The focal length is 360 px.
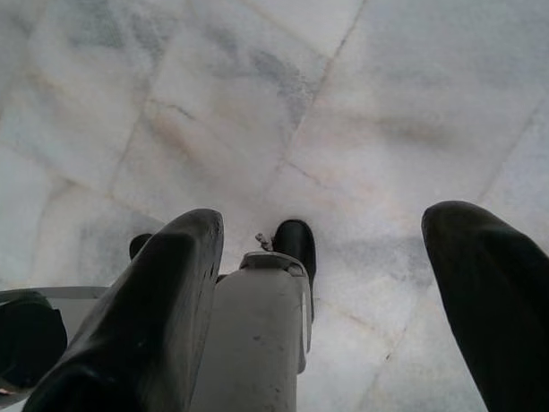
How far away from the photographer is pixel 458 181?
1.946 feet

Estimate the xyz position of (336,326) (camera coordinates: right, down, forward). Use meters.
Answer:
(0.109, 0.213, 0.637)

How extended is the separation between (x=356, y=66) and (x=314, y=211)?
254mm

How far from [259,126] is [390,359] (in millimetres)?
466

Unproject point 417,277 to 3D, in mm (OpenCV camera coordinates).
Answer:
(245, 122, 613)

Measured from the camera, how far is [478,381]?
3.09 inches

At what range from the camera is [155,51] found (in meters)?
0.64

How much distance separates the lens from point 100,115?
664 millimetres

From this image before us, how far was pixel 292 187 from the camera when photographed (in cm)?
63.0

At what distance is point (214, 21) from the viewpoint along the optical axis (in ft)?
2.04

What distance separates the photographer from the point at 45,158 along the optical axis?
68.4 cm

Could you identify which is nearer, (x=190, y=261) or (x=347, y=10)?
(x=190, y=261)

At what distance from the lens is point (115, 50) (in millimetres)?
649

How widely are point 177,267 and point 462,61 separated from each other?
0.65m

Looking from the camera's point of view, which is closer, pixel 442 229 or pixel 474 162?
pixel 442 229

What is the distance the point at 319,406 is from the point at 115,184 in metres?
0.55

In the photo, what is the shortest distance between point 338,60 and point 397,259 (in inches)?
13.85

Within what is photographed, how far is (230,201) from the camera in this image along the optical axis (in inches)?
25.45

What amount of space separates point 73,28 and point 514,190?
2.697 ft

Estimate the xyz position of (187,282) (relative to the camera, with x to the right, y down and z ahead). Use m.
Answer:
(-0.016, 0.014, 0.068)

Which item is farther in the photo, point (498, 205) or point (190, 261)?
point (498, 205)
